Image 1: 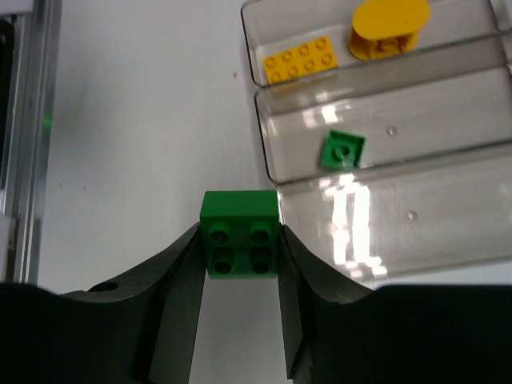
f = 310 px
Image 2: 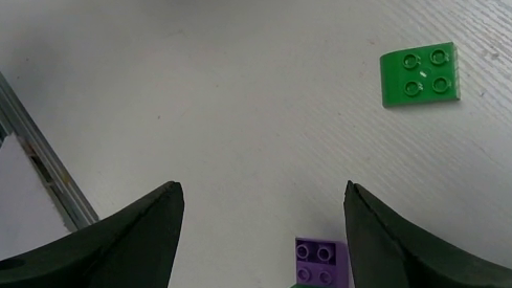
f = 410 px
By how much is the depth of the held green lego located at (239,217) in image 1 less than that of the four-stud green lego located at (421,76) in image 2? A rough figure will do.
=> 113 mm
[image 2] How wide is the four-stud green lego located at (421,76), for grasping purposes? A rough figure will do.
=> about 32 mm
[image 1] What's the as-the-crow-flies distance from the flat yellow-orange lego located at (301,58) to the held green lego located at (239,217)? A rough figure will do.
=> about 215 mm
